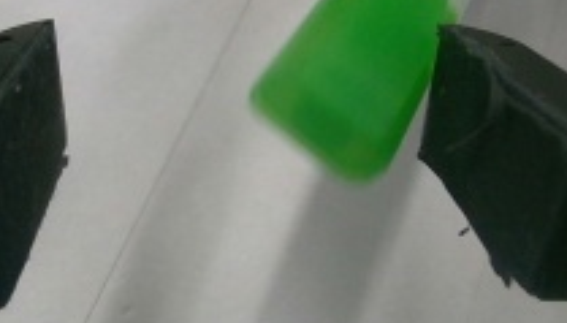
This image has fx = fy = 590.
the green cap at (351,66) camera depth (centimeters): 10.4
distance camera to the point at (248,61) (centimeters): 18.0
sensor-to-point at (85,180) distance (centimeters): 16.1
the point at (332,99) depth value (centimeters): 10.1
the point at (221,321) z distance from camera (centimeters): 15.7
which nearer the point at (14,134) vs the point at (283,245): point at (14,134)
